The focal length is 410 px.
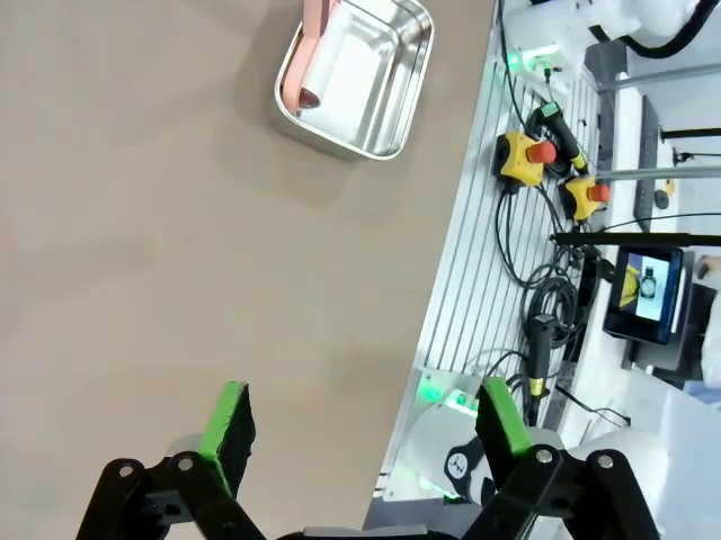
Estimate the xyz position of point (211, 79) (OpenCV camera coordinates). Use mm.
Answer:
(-130, -174, 317)

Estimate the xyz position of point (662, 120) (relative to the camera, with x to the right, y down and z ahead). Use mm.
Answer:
(1003, -514, 1013)

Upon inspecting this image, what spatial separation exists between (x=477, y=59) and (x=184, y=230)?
1.346 feet

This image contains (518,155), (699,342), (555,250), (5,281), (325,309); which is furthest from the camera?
(699,342)

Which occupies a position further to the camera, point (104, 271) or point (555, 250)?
point (555, 250)

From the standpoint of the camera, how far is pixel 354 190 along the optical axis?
0.40m

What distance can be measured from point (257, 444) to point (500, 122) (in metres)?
0.67

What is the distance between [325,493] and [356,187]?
32.9 cm

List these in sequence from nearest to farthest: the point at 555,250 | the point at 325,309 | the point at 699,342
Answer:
the point at 325,309 → the point at 555,250 → the point at 699,342

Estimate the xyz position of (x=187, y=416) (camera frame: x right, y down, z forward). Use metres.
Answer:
(-0.154, 0.126, 0.332)

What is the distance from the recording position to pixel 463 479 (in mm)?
520

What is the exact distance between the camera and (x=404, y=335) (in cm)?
43.9

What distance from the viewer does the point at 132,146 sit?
292 millimetres

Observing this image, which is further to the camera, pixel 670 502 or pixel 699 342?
pixel 699 342

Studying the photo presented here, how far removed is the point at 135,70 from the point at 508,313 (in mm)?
705

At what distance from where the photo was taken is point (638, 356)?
92.4 cm

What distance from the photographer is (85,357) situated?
285 mm

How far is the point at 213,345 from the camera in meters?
0.34

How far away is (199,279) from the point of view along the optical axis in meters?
0.33

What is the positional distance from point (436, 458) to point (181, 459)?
556 millimetres

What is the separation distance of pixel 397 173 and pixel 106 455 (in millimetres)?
398

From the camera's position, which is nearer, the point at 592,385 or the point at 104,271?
the point at 104,271

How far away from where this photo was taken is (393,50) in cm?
39.8
